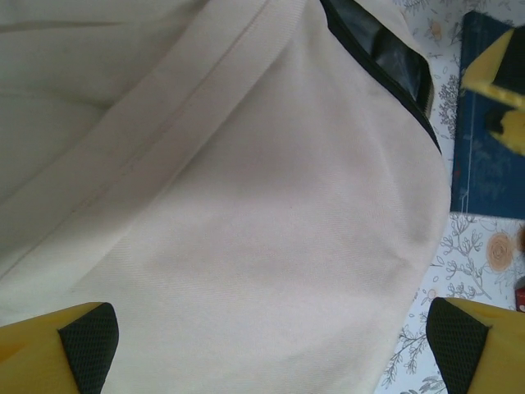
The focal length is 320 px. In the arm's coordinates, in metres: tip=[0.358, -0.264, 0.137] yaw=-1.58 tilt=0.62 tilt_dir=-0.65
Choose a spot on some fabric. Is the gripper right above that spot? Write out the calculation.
Fabric: at (234, 184)
Spot straight below the gripper: (216, 273)
Error right in the picture ≈ 0.008 m
Error up in the picture ≈ 0.043 m
Picture right, in the arm's axes = (cos(yaw), sin(yaw)) = (cos(-1.58), sin(-1.58)) = (-0.009, -1.000)
Picture up, in the arm's axes = (-sin(yaw), cos(yaw)) = (1.000, -0.009)
Move = error right · picture right + error up · picture up = 0.008 · (-0.009, -1.000) + 0.043 · (1.000, -0.009) = (0.043, -0.008) m
Target = tip + move = (0.358, -0.264) + (0.043, -0.008) = (0.401, -0.272) m
Length of the move = √(0.043² + (-0.008)²) = 0.044 m
Lined up (within 0.02 m)? 0.044 ≥ 0.02, so no
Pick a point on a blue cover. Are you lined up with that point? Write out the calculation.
Blue cover: at (489, 172)
Spot straight below the gripper: (216, 273)
Error right in the picture ≈ 0.265 m
Error up in the picture ≈ 0.061 m
Picture right, in the arm's axes = (cos(yaw), sin(yaw)) = (cos(-1.58), sin(-1.58)) = (-0.009, -1.000)
Picture up, in the arm's axes = (-sin(yaw), cos(yaw)) = (1.000, -0.009)
Move = error right · picture right + error up · picture up = 0.265 · (-0.009, -1.000) + 0.061 · (1.000, -0.009) = (0.059, -0.266) m
Target = tip + move = (0.358, -0.264) + (0.059, -0.266) = (0.417, -0.530) m
Length of the move = √(0.059² + (-0.266)²) = 0.272 m
Lined up (within 0.02 m)? 0.272 ≥ 0.02, so no
